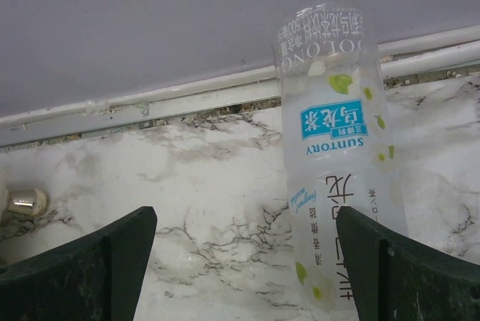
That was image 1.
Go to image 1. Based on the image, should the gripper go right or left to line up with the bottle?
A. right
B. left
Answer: A
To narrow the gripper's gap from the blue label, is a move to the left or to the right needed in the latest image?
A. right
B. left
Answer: A
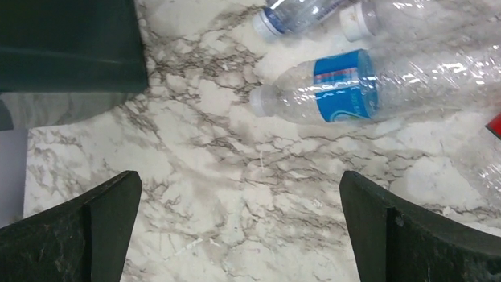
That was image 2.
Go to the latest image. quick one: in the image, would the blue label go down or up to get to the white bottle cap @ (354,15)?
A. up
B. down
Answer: A
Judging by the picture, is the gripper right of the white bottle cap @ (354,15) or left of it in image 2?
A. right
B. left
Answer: B
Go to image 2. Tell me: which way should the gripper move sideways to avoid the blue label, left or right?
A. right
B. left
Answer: B
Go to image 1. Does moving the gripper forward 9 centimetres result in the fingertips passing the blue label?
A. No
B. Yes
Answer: B
